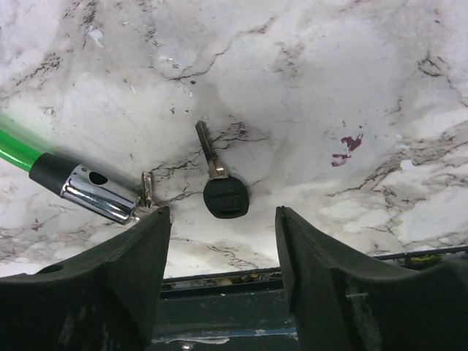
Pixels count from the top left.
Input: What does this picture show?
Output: A key with a black head lies on a white marble-patterned surface in front of two dark gripper fingers, with a green cord or tube with a black and silver metal end at the left.
Input: tool tip to the key located at x=224, y=197, distance please
Report lengths in centimeters.
Output: 2.1 cm.
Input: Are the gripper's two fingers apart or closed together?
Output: The two fingers are apart, with a gap between them.
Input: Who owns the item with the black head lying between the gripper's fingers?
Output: The photo can't tell us who owns it.
